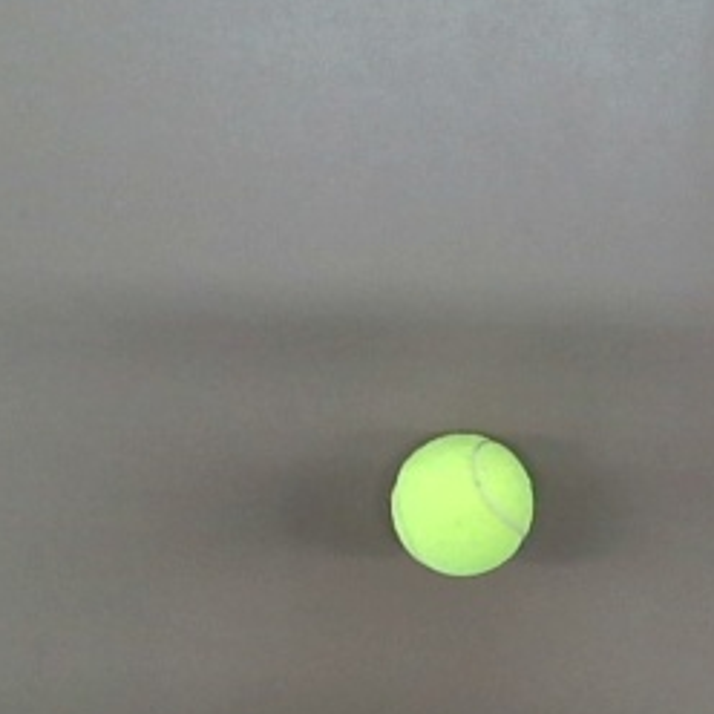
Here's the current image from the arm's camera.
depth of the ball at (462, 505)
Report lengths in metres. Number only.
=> 0.471
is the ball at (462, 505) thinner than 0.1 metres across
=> Yes
